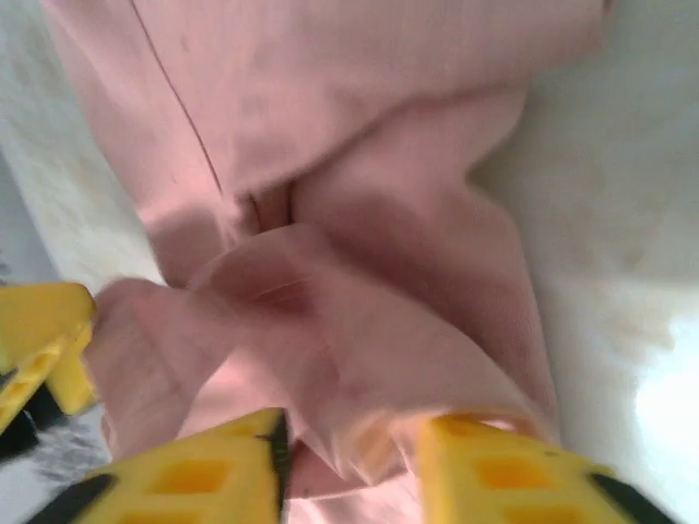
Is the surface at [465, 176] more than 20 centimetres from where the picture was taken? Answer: no
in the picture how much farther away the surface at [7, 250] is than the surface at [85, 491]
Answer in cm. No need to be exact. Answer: 45
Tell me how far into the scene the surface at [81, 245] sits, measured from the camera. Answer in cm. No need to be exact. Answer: 39
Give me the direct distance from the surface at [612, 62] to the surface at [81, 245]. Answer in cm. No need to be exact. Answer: 43
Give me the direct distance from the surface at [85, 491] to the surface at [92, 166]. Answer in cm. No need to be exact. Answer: 30
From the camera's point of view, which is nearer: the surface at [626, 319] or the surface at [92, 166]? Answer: surface at [626, 319]
